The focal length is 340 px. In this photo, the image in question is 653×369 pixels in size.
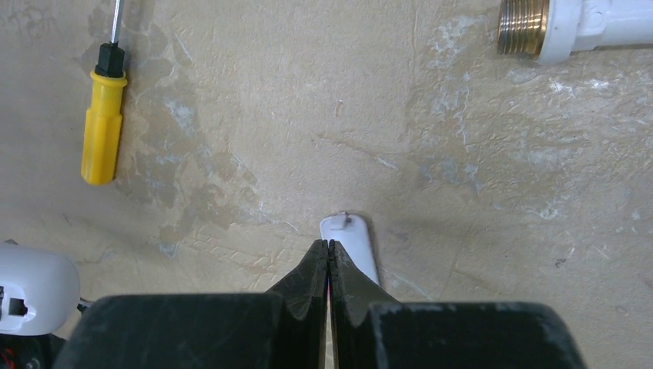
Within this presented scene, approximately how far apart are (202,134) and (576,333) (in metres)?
0.223

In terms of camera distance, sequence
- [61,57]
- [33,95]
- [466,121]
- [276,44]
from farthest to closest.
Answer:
1. [33,95]
2. [61,57]
3. [276,44]
4. [466,121]

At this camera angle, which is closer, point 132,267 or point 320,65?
point 320,65

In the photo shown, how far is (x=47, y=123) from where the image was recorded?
25.8 cm

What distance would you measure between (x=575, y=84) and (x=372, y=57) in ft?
0.273

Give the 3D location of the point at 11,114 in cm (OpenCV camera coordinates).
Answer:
(-26.4, -6.2, 27.2)

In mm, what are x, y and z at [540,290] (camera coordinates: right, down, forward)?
(96, 47, 153)

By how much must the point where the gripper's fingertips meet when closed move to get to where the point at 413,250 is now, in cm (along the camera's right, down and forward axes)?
(4.3, 0.5, 2.3)

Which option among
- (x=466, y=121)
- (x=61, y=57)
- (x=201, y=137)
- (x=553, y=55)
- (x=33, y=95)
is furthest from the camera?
(x=33, y=95)

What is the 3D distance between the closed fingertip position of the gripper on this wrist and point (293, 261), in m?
0.061

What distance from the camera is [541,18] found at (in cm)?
10.8

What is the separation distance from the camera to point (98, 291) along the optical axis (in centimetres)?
29.1

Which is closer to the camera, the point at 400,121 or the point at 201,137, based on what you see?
the point at 400,121

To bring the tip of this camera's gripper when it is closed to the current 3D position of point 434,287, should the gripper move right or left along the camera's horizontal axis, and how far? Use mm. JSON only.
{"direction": "right", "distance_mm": 55}

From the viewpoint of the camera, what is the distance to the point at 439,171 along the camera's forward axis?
0.157 m

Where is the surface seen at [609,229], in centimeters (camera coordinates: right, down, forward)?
(11.5, 1.7, 13.7)

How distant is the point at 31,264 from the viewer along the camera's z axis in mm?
156

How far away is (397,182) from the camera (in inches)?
6.52

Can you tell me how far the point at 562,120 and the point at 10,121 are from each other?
389 mm

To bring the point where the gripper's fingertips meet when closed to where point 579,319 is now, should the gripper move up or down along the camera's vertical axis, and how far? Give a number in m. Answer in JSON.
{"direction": "down", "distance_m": 0.033}

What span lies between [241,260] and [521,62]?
0.187m

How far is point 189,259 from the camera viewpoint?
0.776ft

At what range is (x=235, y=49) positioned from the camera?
0.181m

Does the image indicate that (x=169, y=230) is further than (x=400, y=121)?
Yes

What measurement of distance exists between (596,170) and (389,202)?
3.43 inches

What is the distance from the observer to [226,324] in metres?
0.031

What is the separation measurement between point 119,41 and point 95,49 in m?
0.024
